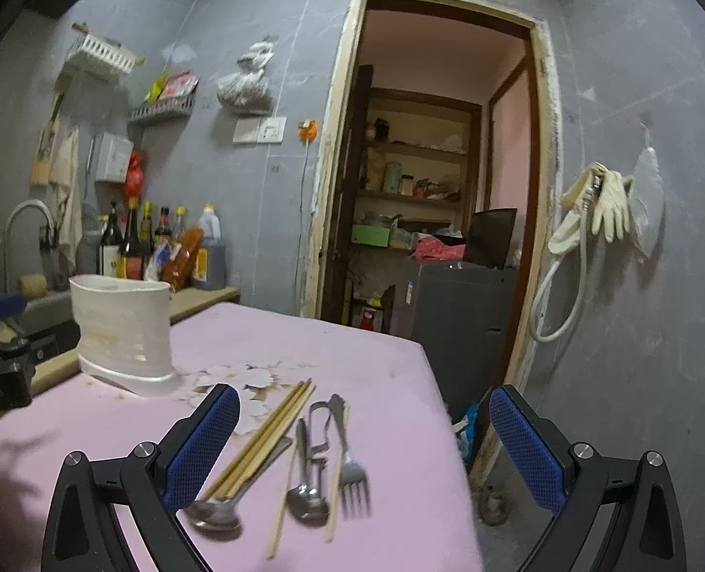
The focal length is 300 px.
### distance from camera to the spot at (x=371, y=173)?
2.066 m.

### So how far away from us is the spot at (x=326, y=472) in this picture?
0.224 m.

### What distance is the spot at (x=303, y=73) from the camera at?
0.780 m.

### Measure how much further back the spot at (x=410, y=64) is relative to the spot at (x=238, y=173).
0.950 m.

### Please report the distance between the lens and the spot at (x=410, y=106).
1.949 m.

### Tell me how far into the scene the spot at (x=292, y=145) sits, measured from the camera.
0.824 m.

